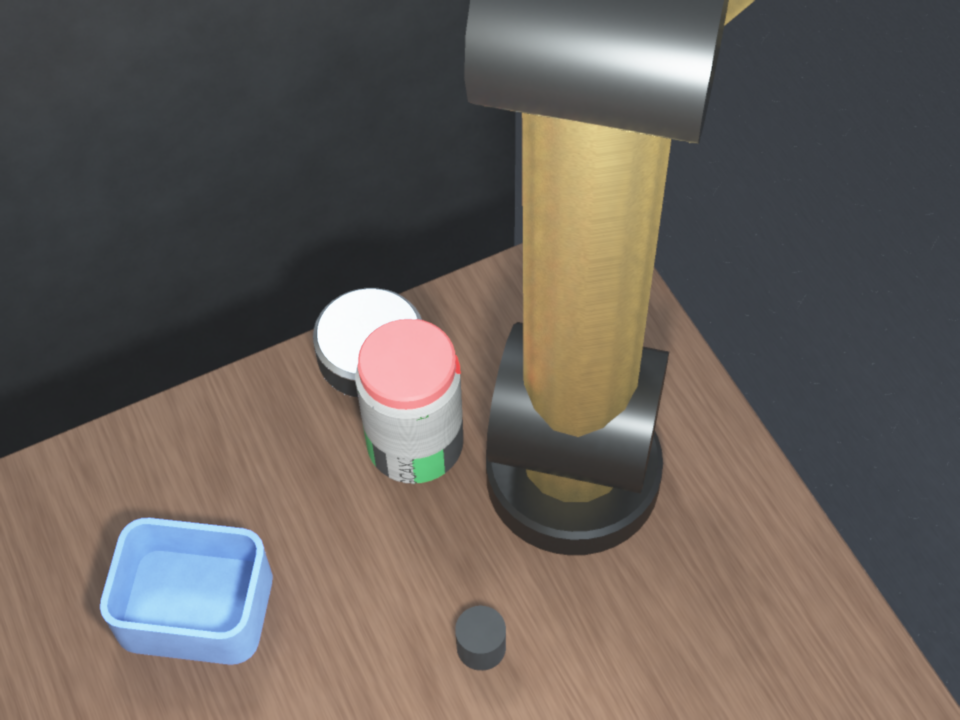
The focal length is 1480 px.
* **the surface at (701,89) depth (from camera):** 629mm
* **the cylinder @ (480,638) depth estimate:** 999mm
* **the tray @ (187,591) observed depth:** 1052mm
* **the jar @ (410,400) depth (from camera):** 997mm
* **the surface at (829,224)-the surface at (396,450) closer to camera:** the surface at (396,450)
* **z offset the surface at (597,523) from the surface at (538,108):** 375mm
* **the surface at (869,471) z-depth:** 1794mm
